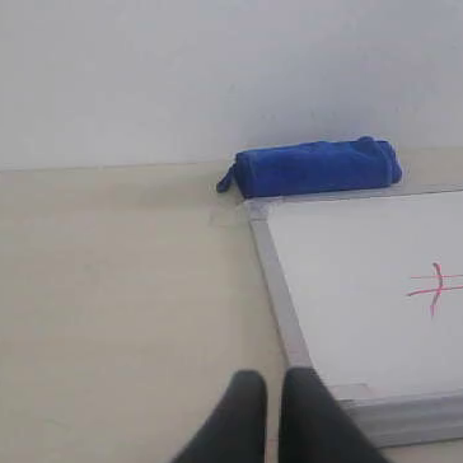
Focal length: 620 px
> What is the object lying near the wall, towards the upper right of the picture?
It is a rolled or folded blue cloth.
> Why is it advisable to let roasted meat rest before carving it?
Resting allows the juices to redistribute, so that less liquid is lost when the meat is cut.
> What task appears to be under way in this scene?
The gripper appears to be set up to wipe red marks off a whiteboard, although it is not holding anything yet.
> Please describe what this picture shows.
The picture shows a dark gripper above a pale tabletop, with a framed whiteboard bearing red marks on the right and a bundled blue cloth near a white wall.
> length the blue cloth at <316, 167> please
Roughly is fine.
0.17m or so.
